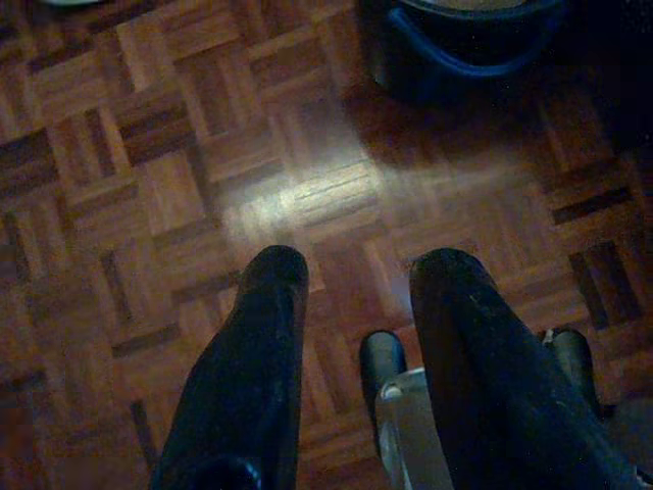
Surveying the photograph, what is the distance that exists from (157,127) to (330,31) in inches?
13.13

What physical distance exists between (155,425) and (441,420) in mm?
711

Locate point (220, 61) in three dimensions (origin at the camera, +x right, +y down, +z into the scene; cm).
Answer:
(-18.6, -31.0, 70.5)

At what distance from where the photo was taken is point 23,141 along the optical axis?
0.733 metres

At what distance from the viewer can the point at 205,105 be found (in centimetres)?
70.4

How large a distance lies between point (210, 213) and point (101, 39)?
0.373 m

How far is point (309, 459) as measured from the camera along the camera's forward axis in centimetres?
64.9

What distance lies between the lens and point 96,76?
725 mm

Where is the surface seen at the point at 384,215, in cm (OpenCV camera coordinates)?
(8.6, -4.5, 66.5)

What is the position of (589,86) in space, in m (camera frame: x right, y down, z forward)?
(0.410, -0.249, 0.653)

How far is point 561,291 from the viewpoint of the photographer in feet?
2.113

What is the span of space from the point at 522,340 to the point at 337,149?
2.119 ft

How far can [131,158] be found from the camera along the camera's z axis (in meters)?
0.709

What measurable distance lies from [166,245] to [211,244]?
3.04 inches

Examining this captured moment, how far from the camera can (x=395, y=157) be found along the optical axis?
671mm

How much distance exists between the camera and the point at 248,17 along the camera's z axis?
705mm

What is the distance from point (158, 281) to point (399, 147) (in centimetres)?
45.2

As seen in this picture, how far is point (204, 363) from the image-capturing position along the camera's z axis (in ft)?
0.225

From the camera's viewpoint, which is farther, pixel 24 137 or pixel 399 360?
pixel 24 137
